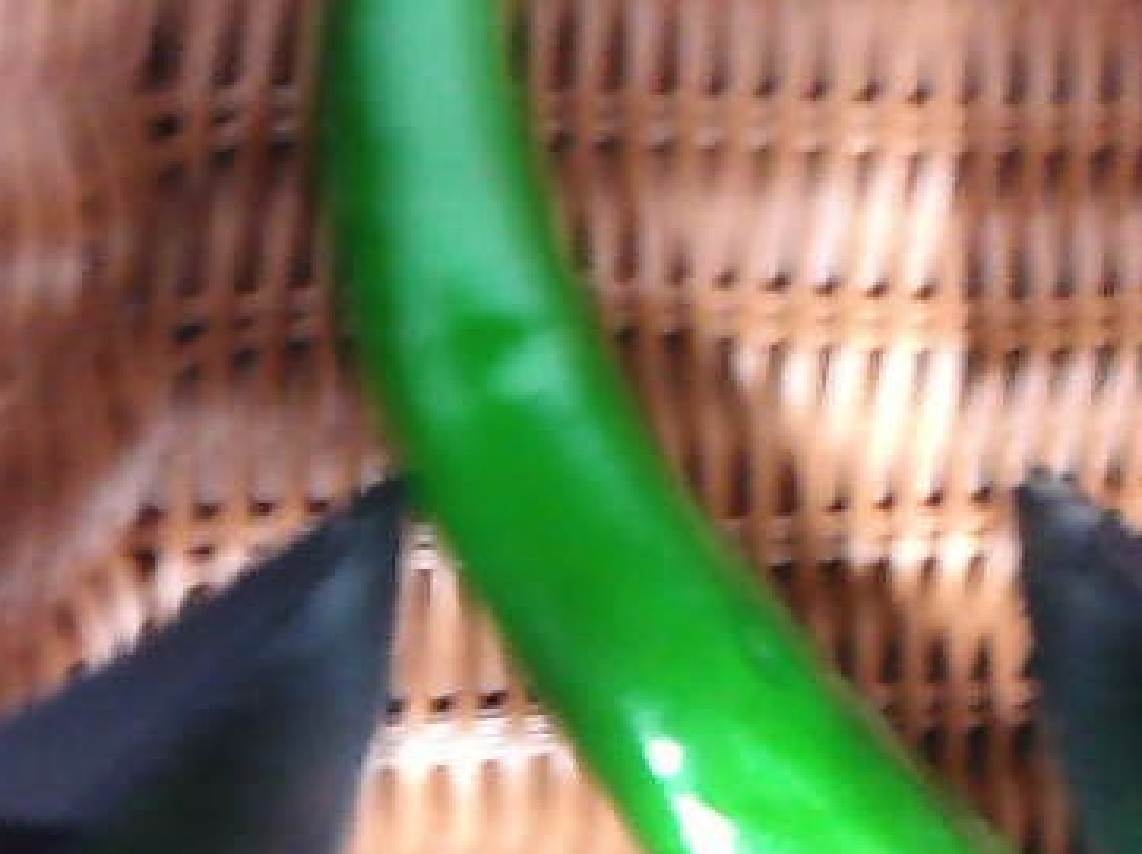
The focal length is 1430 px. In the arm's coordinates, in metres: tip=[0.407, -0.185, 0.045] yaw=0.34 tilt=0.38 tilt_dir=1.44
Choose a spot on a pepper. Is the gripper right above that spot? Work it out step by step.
Pepper: pixel (507, 422)
Going straight down, the gripper lands at: (712, 520)
Offset right in the image ~ -0.018 m
Offset up in the image ~ 0.009 m
Image right, in the arm's axes = (cos(yaw), sin(yaw)) = (cos(0.34), sin(0.34)) = (0.943, 0.333)
Image up, in the arm's axes = (-sin(yaw), cos(yaw)) = (-0.333, 0.943)
Move = offset right * image right + offset up * image up = -0.018 * (0.943, 0.333) + 0.009 * (-0.333, 0.943) = (-0.020, 0.002) m
Goal = tip + move = (0.407, -0.185) + (-0.020, 0.002) = (0.387, -0.183) m
Distance to move = sqrt((-0.020)**2 + 0.002**2) = 0.02010 m
Lined up (within 0.02 m)? 0.02010 >= 0.02, so no
